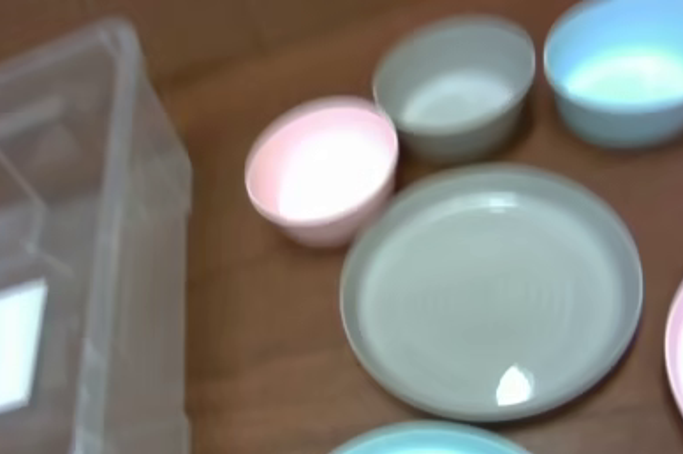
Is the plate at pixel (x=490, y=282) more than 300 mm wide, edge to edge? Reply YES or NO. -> NO
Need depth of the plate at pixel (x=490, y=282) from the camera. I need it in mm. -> ~390 mm
